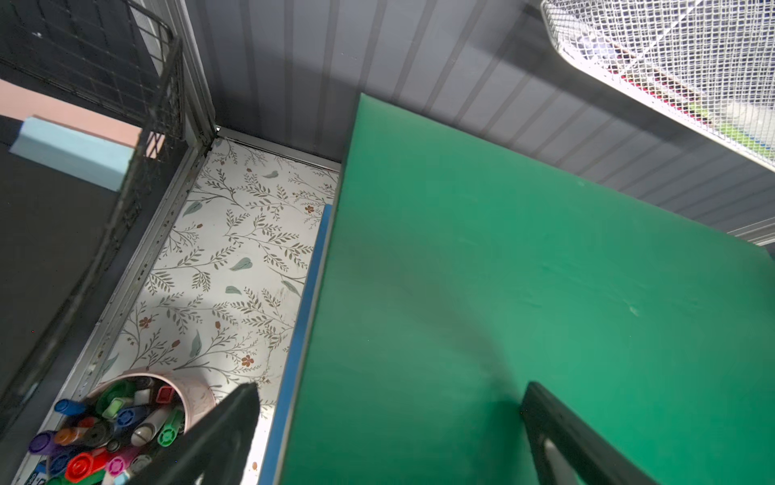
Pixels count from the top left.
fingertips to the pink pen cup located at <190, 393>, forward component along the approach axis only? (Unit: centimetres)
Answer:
12.3 centimetres.
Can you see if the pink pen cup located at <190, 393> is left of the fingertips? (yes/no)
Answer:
Yes.
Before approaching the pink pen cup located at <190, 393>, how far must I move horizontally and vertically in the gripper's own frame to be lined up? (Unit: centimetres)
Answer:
20.4 centimetres to the left and 17.0 centimetres down.
